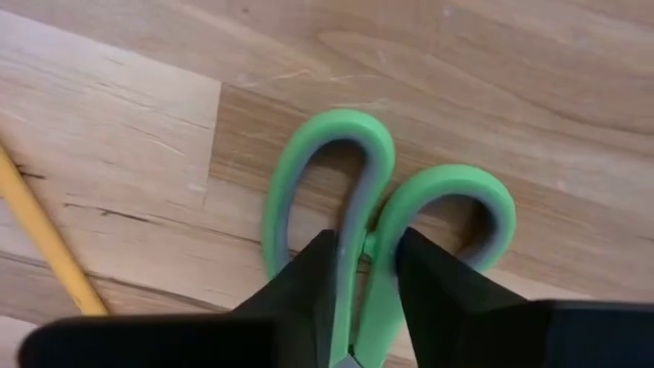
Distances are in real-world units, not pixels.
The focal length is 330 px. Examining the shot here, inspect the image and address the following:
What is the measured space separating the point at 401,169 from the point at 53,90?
108 mm

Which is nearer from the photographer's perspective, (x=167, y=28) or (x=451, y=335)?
(x=451, y=335)

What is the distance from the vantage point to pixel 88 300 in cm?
13.2

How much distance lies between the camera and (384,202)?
106mm

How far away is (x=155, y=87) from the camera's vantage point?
0.317 feet

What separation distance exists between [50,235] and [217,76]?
0.090 m

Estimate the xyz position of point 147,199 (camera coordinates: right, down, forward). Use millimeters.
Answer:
(-64, 5, 114)

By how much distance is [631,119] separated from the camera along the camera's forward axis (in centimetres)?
9.2

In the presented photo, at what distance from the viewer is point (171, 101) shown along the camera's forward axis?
9.8 centimetres

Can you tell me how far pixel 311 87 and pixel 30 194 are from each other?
0.106 meters

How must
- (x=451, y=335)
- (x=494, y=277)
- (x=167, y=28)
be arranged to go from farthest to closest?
(x=494, y=277), (x=167, y=28), (x=451, y=335)

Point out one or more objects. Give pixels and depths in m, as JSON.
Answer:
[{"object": "green-handled scissors", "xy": [332, 121], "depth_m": 0.094}]

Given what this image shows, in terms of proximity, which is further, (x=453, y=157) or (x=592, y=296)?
(x=592, y=296)

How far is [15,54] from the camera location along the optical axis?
0.311ft

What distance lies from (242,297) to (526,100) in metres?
0.120

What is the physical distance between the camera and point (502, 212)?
0.336 feet

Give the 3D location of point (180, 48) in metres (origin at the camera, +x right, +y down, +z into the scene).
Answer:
(-0.043, -0.038, 0.091)

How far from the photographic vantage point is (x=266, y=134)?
3.98 inches
